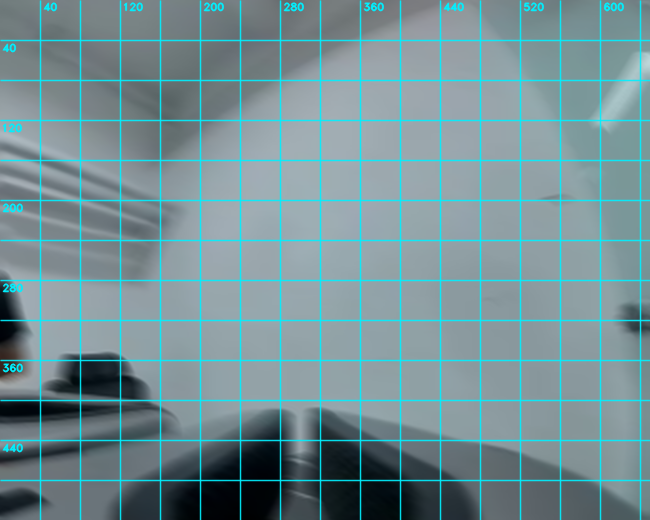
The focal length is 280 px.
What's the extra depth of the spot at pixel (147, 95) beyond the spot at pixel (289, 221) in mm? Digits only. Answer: 780
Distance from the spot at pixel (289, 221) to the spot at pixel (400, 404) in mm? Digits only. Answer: 871
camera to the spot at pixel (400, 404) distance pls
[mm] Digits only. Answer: 880
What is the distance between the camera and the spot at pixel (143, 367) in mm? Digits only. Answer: 1582
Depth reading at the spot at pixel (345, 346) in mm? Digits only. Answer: 1017
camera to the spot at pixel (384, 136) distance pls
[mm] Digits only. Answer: 1114
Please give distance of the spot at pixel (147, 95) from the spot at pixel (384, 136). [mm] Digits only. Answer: 2256
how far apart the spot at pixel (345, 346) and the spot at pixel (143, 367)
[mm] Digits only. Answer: 1473
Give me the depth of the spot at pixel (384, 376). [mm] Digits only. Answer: 929
